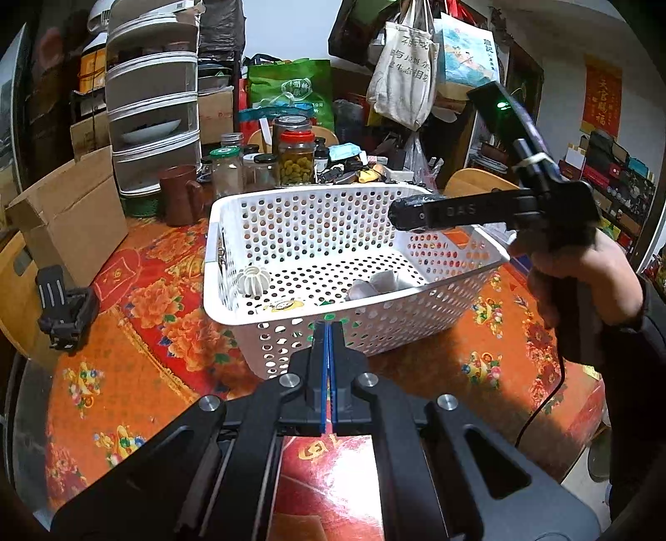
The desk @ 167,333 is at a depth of 27.1 cm.
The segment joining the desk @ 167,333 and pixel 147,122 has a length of 47.6 cm.
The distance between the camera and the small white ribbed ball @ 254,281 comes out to 32.1 cm.
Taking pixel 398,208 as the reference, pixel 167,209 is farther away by 21.5 cm.
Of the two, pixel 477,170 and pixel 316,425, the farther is pixel 477,170.
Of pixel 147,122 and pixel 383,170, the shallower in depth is pixel 147,122.
